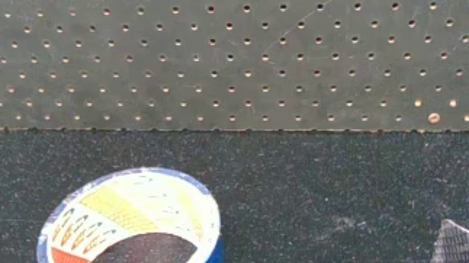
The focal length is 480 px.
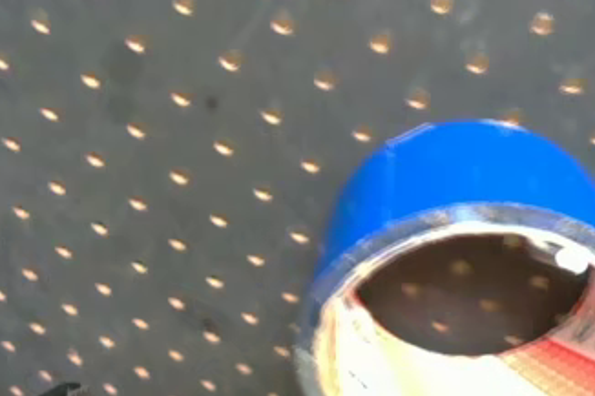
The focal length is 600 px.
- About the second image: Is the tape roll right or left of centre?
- Right
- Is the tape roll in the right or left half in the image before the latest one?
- Left
